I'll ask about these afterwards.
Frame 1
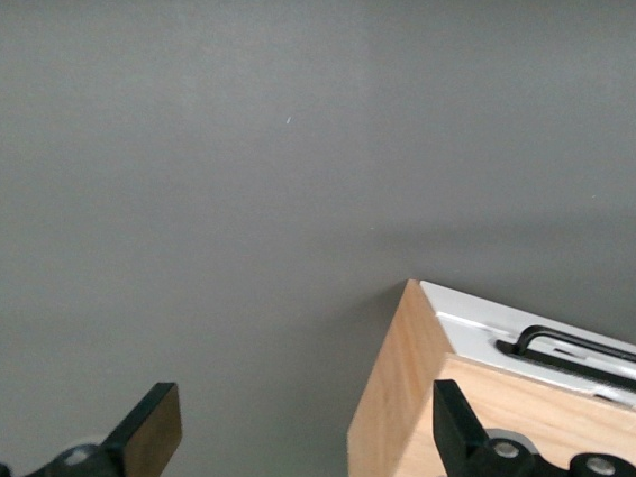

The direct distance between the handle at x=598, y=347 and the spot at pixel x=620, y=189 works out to 22.6cm.
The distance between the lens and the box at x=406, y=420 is 41.8cm.
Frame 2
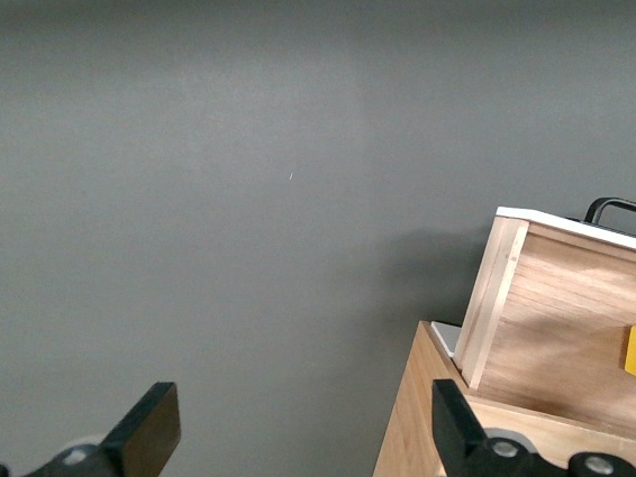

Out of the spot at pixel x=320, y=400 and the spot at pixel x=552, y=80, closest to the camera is the spot at pixel x=552, y=80.
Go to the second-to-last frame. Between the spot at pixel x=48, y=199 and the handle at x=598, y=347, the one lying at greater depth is the spot at pixel x=48, y=199.
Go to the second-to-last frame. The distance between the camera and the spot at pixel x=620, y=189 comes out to 53.1cm.
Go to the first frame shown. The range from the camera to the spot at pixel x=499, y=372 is 37.7cm.
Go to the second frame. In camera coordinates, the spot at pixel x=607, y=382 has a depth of 43.5cm.
